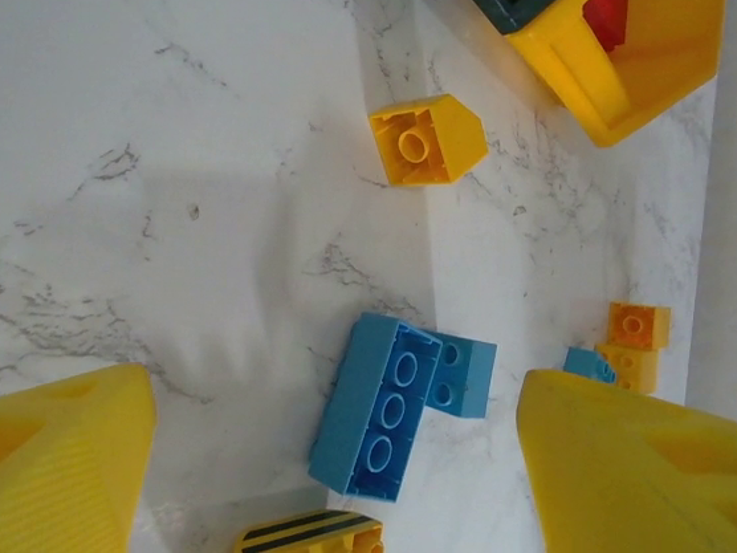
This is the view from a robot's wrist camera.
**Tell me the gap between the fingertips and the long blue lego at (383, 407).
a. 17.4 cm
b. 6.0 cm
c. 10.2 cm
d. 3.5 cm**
c

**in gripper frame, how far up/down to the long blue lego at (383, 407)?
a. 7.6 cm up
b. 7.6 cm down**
b

